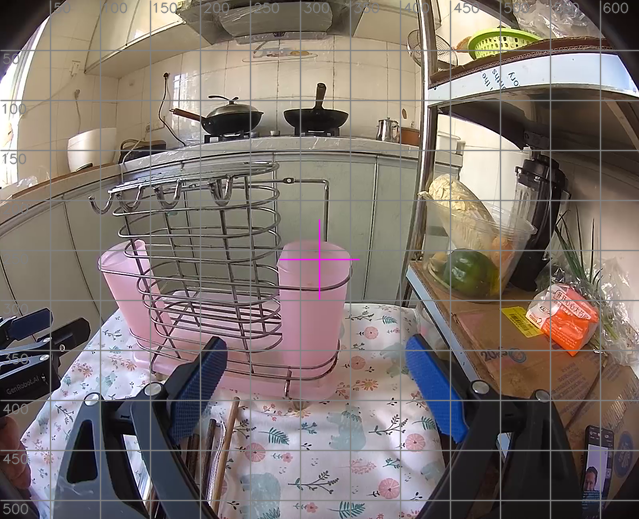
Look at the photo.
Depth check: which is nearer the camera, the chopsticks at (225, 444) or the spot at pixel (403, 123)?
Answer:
The chopsticks at (225, 444).
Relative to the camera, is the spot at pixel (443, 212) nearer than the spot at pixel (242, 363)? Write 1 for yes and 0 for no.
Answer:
0
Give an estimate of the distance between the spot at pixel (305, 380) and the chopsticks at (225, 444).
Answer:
111 mm.
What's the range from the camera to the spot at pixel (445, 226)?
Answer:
434 mm.
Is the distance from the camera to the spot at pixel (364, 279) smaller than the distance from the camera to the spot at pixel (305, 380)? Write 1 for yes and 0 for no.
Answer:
0
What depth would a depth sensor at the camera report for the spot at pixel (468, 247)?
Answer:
400 mm.
